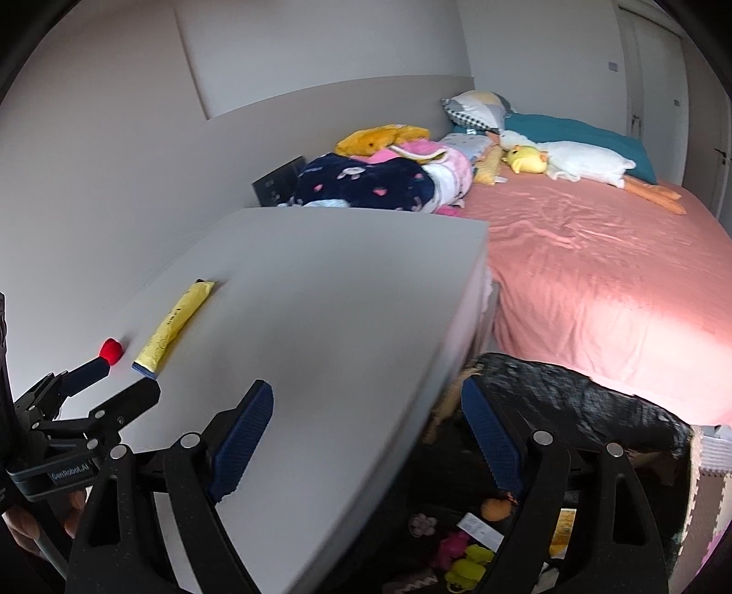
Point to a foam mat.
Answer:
(704, 494)

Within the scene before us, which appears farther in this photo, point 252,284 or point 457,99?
point 457,99

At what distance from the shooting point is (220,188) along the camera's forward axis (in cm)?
47.8

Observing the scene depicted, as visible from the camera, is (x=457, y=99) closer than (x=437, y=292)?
No

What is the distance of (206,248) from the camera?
1.420ft

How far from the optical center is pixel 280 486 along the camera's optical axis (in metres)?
0.15

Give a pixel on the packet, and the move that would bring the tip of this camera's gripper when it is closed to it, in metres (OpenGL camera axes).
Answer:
(175, 321), offset (-0.220, 0.022, -0.137)

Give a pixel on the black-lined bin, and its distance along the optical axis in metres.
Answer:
[571,392], 0.231 metres

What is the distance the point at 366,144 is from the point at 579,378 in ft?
2.25

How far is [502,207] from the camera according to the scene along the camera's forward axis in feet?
2.76

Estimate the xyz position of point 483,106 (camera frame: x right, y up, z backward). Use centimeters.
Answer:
(69.1, 121.4, -124.9)

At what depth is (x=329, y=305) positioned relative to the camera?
255 mm

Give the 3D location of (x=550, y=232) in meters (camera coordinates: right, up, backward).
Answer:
(0.559, 0.234, -0.708)

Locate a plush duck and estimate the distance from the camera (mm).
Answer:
(567,164), 947 mm

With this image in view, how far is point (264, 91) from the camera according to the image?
46.5cm

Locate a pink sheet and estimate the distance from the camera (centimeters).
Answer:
(594, 283), 55.1 centimeters

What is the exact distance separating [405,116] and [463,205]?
524 millimetres

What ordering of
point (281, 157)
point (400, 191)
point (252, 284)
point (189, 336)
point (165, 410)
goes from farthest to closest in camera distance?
point (281, 157)
point (400, 191)
point (252, 284)
point (189, 336)
point (165, 410)

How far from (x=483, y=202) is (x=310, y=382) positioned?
92.0 centimetres

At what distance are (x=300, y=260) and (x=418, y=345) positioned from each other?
184 millimetres

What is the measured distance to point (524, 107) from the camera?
175.8cm

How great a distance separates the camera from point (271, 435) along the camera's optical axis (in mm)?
174
